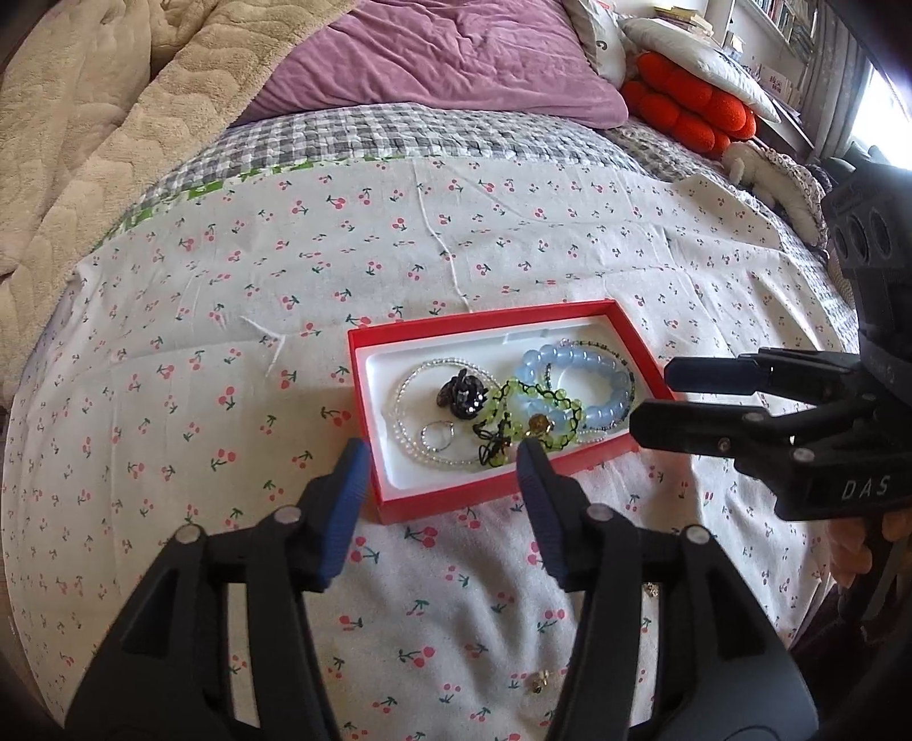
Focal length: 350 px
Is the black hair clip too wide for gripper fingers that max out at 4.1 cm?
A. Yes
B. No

B

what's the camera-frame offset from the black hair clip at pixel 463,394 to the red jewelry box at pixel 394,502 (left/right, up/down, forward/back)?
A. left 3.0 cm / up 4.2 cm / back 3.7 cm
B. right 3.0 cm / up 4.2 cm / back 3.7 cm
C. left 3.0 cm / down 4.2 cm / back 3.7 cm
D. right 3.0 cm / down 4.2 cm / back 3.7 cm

C

